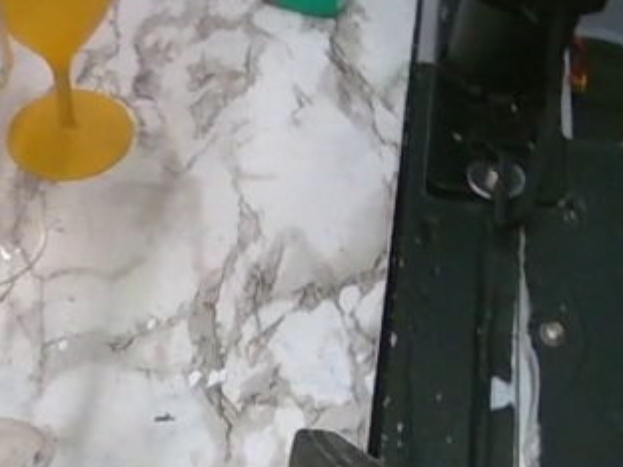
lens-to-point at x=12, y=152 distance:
49.0 centimeters
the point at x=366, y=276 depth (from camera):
46.2 centimeters
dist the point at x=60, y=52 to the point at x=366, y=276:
19.3 centimeters
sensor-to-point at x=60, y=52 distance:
43.7 centimeters
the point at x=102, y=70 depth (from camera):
54.4 centimeters
